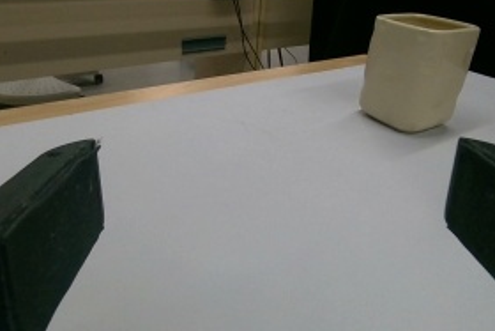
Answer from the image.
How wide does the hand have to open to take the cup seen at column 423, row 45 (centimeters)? 9.7 cm
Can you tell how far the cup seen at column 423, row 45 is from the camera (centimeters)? 35.6 cm
